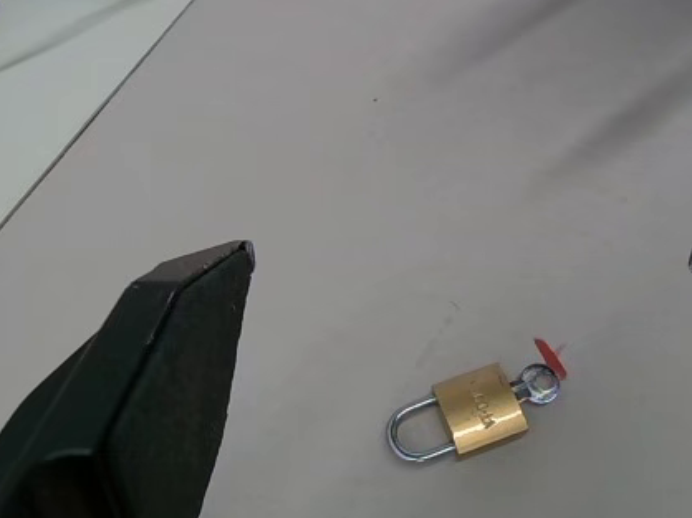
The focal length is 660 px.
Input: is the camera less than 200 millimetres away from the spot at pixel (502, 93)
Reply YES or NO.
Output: NO.
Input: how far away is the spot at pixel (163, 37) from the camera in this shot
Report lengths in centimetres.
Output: 33.7
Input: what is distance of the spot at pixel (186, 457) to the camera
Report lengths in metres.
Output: 0.078
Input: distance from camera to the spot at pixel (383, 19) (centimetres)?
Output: 32.4
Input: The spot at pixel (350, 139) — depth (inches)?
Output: 10.9
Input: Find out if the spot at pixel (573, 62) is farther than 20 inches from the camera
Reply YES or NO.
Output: NO.
